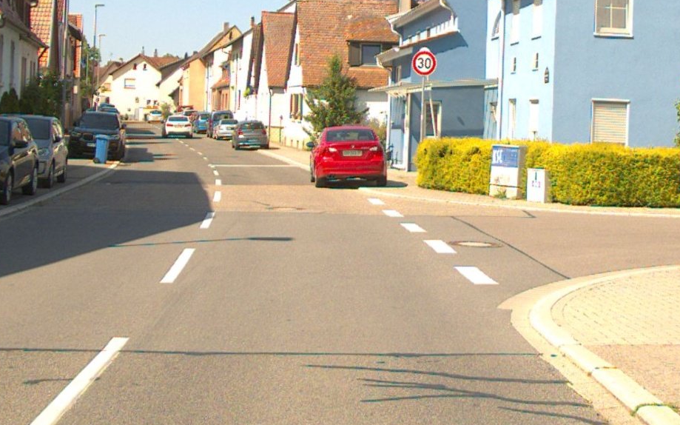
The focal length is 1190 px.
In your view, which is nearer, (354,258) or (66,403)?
(66,403)

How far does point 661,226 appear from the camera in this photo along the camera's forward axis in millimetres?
20182

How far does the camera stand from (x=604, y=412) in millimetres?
6683

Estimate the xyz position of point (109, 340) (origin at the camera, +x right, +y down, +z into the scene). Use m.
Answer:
(-1.63, 0.86, 8.66)

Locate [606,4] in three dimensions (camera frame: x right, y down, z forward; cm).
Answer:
(659, -490, 2905)

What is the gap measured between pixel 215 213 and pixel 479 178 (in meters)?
8.21

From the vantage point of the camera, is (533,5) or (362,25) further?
(362,25)

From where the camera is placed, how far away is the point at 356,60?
2413 inches

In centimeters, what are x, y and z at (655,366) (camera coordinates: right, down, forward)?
(206, 96, 776)

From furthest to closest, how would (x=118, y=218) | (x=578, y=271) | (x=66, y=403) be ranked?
(x=118, y=218), (x=578, y=271), (x=66, y=403)

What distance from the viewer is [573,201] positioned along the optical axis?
79.7ft

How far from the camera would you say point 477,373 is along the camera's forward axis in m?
7.80

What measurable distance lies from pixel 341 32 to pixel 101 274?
5082 centimetres

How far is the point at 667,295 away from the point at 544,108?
62.0 ft

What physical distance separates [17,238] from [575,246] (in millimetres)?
7470

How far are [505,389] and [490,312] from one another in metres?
3.12

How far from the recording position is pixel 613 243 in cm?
1686

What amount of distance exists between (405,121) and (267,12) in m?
38.1

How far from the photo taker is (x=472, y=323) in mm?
9743

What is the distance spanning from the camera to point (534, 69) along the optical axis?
30.7 metres

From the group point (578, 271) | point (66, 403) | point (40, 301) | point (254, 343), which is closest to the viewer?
point (66, 403)

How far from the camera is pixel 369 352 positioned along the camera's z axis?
843 centimetres
